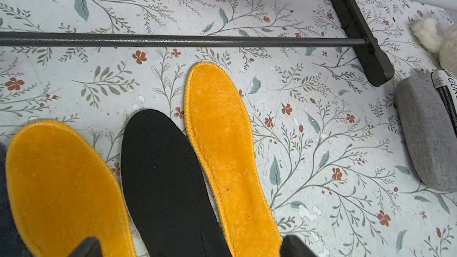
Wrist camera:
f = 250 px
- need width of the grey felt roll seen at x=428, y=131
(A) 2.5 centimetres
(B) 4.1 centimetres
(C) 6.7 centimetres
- C
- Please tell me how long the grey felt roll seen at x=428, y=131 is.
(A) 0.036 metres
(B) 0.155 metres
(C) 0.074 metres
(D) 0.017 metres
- B
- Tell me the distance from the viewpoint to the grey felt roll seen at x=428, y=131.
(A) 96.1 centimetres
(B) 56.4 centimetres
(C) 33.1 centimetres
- C
